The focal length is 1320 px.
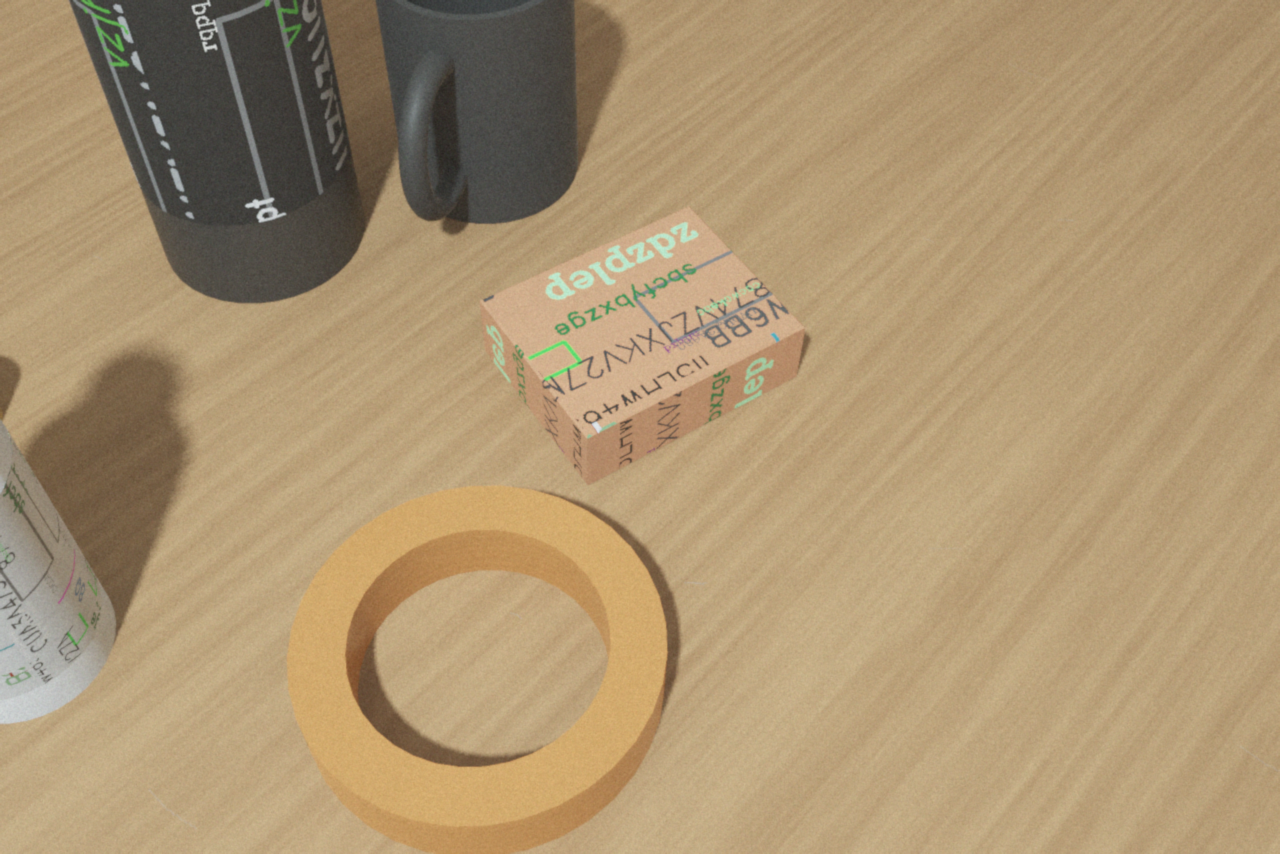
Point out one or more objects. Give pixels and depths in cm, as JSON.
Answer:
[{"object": "box", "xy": [640, 342], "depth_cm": 44.5}]

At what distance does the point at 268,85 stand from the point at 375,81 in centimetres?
15.1

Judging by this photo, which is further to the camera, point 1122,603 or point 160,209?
point 160,209

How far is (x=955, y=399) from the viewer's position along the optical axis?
46.9 cm

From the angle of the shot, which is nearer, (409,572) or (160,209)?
(409,572)

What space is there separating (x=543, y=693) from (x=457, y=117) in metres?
0.209

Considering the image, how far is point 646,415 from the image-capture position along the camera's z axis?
0.432 metres

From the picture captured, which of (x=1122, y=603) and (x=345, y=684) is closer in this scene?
(x=345, y=684)

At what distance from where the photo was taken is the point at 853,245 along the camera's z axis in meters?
0.513

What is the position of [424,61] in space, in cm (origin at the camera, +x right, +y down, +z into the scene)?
(-7.3, -12.3, 44.5)

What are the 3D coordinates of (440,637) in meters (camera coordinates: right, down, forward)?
(-0.062, 0.065, 0.408)

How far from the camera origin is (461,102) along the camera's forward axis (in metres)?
0.469

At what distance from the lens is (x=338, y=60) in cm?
57.4

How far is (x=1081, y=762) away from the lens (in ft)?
1.273

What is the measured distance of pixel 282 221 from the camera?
1.517 ft

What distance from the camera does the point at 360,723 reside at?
14.38 inches

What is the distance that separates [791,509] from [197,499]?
19.6 centimetres

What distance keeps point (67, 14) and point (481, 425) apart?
0.302 meters
